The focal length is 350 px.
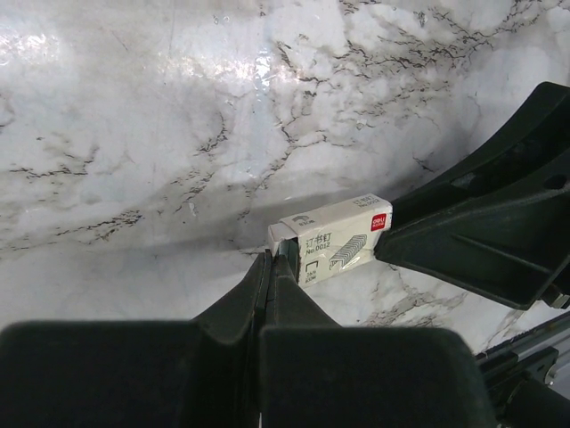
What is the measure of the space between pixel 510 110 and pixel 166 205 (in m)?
0.258

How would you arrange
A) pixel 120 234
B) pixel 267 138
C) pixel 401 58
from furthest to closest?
pixel 401 58 → pixel 267 138 → pixel 120 234

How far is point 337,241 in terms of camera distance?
0.510ft

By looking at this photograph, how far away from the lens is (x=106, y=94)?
0.422 feet

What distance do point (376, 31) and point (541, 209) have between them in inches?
4.67

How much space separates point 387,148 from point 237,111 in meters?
0.098

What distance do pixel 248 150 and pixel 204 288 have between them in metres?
0.071

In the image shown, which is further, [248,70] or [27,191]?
[248,70]

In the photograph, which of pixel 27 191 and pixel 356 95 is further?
pixel 356 95

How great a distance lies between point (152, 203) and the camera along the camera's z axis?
0.148 meters

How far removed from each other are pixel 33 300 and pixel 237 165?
99mm

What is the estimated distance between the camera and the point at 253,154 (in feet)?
0.543

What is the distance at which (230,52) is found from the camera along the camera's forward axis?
0.147 meters

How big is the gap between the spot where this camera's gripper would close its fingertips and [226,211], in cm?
3.6

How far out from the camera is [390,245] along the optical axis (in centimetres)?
16.6

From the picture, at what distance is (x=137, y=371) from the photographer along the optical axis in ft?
0.102

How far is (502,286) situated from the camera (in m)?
0.177

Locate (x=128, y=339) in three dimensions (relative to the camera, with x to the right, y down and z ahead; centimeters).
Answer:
(-1.5, 1.1, 3.3)

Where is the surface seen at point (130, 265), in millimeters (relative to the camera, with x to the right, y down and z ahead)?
(-68, 20, 151)

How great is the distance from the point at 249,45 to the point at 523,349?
458 mm

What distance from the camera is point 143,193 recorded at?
14.5cm

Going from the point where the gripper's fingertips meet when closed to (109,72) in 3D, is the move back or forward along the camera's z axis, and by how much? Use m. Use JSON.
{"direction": "back", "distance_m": 0.022}

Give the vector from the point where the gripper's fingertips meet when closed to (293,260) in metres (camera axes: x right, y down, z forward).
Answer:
(0.009, -0.001, -0.004)

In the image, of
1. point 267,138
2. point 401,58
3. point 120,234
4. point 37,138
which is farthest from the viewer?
point 401,58

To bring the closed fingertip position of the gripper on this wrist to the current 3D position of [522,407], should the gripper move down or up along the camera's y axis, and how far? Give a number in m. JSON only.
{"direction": "down", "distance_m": 0.189}

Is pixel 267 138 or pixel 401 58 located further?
pixel 401 58

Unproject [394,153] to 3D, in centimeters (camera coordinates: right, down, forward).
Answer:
(6.5, -3.9, 21.2)
